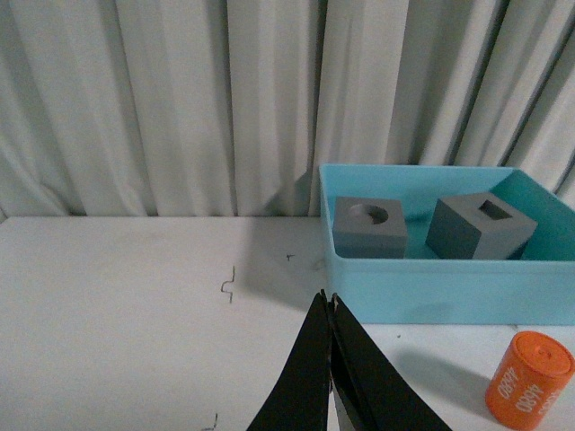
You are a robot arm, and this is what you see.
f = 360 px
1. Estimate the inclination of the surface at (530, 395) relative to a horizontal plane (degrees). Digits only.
90
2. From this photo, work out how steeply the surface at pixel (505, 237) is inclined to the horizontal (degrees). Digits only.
89
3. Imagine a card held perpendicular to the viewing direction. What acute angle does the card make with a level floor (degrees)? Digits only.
57
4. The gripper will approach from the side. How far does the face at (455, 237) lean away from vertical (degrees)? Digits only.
0
